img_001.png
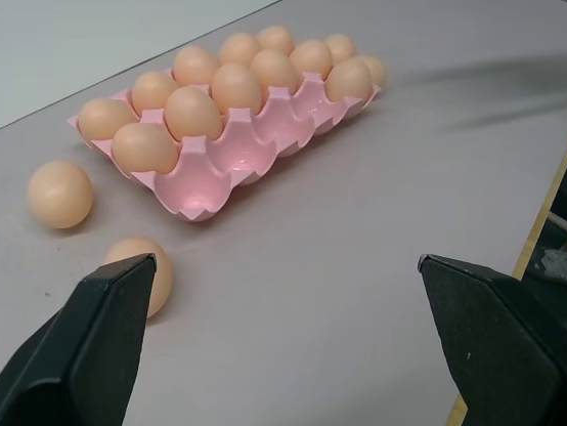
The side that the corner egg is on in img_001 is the left.
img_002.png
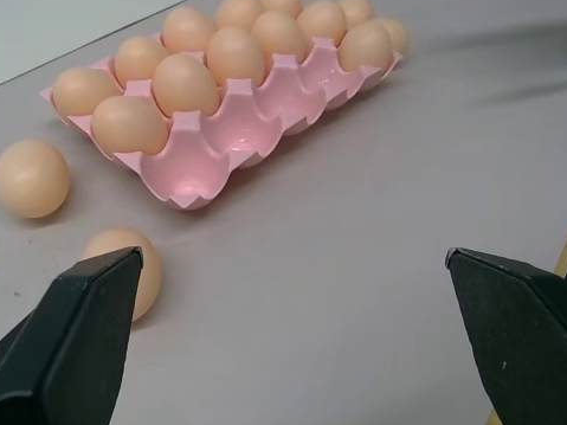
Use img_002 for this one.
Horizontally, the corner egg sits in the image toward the left.
